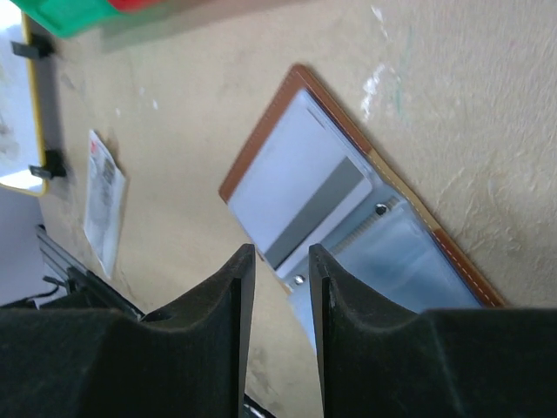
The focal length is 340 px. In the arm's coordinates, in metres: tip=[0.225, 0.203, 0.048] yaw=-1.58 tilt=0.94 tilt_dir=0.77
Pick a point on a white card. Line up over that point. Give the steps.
White card: at (291, 187)
Spot straight below the gripper: (325, 232)
Gap right in the image ≈ -0.021 m
Gap up in the image ≈ 0.020 m
Image right, in the arm's axes = (cos(yaw), sin(yaw)) = (cos(-1.58), sin(-1.58)) = (-0.009, -1.000)
Image up, in the arm's axes = (-sin(yaw), cos(yaw)) = (1.000, -0.009)
Move = gap right × image right + gap up × image up = -0.021 × (-0.009, -1.000) + 0.020 × (1.000, -0.009) = (0.020, 0.021) m
Target = tip + move = (0.225, 0.203) + (0.020, 0.021) = (0.245, 0.224) m
Length of the move = √(0.020² + 0.021²) = 0.029 m
Lined up before the move (within 0.02 m)? 0.029 ≥ 0.02, so no
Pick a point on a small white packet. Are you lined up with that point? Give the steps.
Small white packet: at (104, 205)
Spot straight below the gripper: (325, 232)
Gap right in the image ≈ -0.300 m
Gap up in the image ≈ -0.038 m (as if seen from straight overhead; perspective puts the point's pixel above the landing spot)
Image right, in the arm's axes = (cos(yaw), sin(yaw)) = (cos(-1.58), sin(-1.58)) = (-0.009, -1.000)
Image up, in the arm's axes = (-sin(yaw), cos(yaw)) = (1.000, -0.009)
Move = gap right × image right + gap up × image up = -0.300 × (-0.009, -1.000) + (-0.038) × (1.000, -0.009) = (-0.035, 0.300) m
Target = tip + move = (0.225, 0.203) + (-0.035, 0.300) = (0.190, 0.503) m
Length of the move = √((-0.035)² + 0.300²) = 0.302 m
Lined up (within 0.02 m)? 0.302 ≥ 0.02, so no
